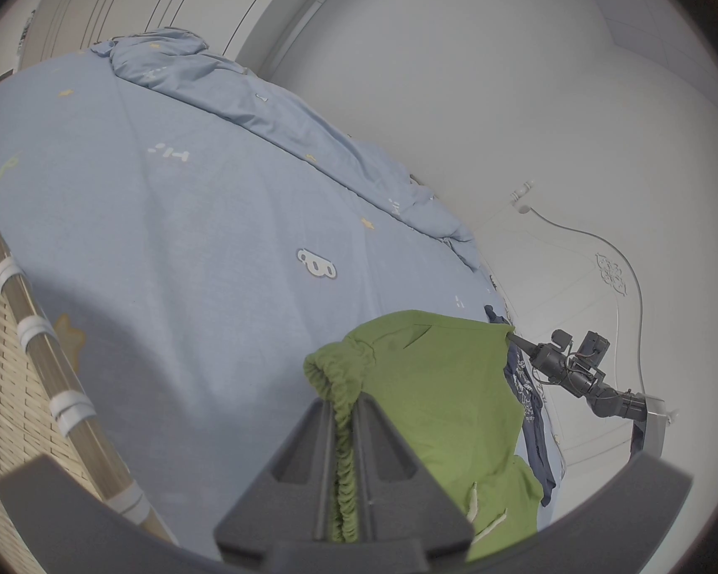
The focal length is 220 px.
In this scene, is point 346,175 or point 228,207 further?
point 346,175

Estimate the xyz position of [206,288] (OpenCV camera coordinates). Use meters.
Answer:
(-0.111, 0.001, 0.136)

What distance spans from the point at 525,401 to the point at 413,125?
1.554m

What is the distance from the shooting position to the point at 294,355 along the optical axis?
0.516 ft

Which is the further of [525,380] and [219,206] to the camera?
[525,380]

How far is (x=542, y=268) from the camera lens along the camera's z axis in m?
0.902

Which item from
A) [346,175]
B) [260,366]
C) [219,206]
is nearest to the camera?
[260,366]

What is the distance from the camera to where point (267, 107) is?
340 millimetres

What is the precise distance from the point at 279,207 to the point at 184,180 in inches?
4.49

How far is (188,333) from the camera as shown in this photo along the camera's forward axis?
0.111 metres

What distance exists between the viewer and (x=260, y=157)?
0.285 meters

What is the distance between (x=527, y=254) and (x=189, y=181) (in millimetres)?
1346

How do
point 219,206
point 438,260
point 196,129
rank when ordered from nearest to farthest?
point 219,206
point 196,129
point 438,260

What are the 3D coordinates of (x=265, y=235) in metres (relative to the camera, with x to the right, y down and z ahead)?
(-0.095, -0.053, 0.206)

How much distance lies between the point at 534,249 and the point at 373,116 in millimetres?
1207

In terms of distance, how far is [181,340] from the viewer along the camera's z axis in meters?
0.106

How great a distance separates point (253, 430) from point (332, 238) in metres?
0.235

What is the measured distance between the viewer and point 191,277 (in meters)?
0.131

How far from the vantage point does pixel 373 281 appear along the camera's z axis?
29.4 cm

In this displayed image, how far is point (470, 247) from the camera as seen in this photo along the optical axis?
0.855 meters

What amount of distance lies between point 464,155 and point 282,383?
1.801 meters

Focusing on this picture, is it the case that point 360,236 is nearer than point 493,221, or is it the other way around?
point 360,236

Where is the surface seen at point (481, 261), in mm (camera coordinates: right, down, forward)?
(729, -148, 1199)
